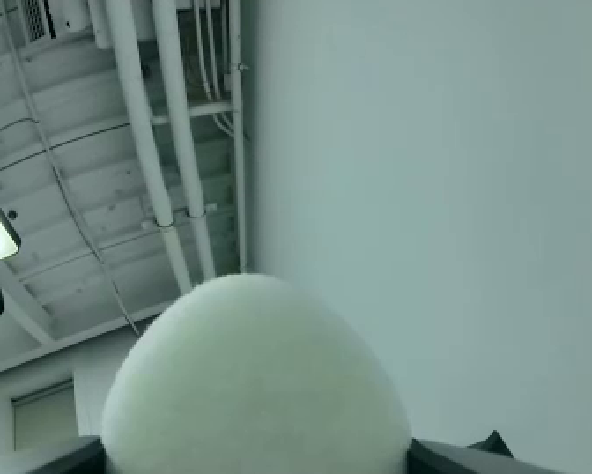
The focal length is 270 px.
1. Which sits in front relative to the camera, the spot at pixel (303,356) or the spot at pixel (39,182)? Tell me briefly.
The spot at pixel (303,356).
2. Which is the more distant of the spot at pixel (34,402) and the spot at pixel (318,111)? Tell me briefly.
The spot at pixel (34,402).
3. Next, the distance between the spot at pixel (39,182) and the spot at pixel (318,111). (in centimetres) Tell me briefly.
Around 141.3 centimeters, point to point.
4. What is the true 3D distance from the spot at pixel (22,330) to the spot at pixel (62,157) (centimetres)? Tell me briefly.
It's about 145.7 centimeters.
5. From where the camera sits, does the spot at pixel (62,157) lie nearer than the spot at pixel (22,330)?
yes
6. I'd like to know the distance between the spot at pixel (303,356) and the spot at pixel (34,402). (in centimetres) Tell me briefly.
~267.0 centimeters
